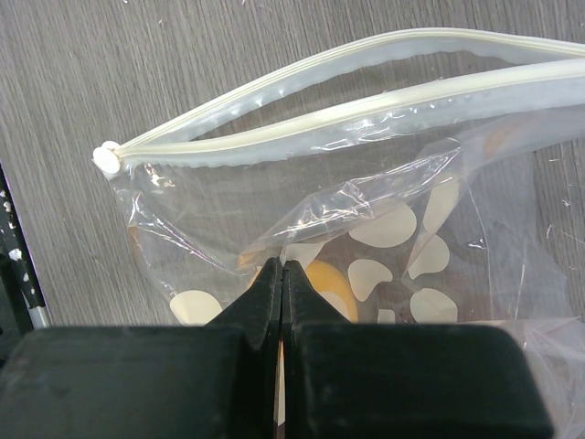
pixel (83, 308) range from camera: 236 millimeters
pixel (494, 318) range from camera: 215 millimeters
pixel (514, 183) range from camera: 204 millimeters
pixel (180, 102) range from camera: 212 millimeters
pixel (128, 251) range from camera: 228 millimeters
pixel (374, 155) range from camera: 208 millimeters
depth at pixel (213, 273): 224 millimeters
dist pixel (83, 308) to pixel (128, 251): 51 millimeters
